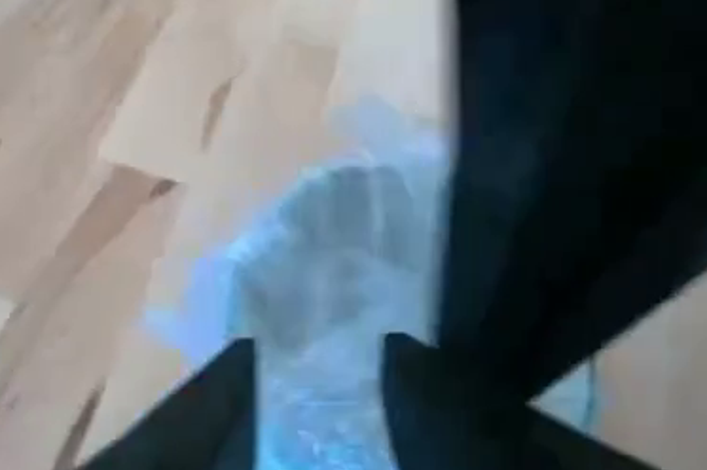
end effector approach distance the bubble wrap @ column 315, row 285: 13.4 cm
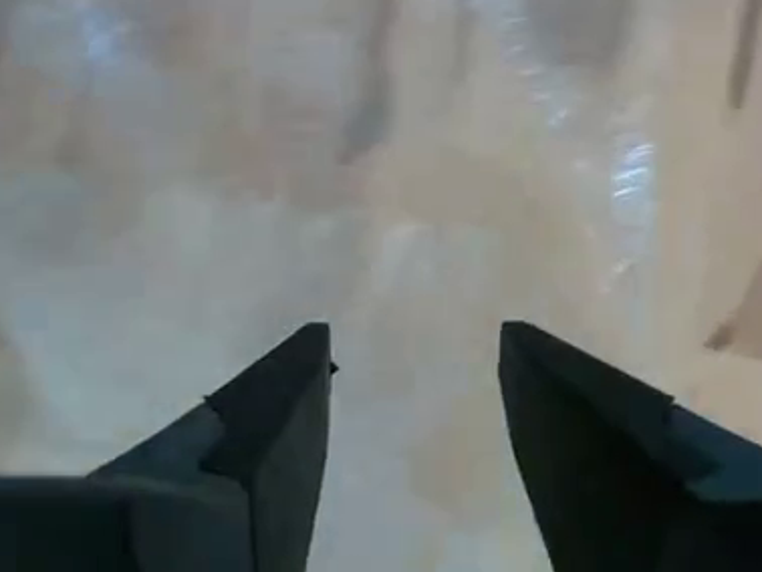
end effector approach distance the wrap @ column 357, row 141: 17.3 cm
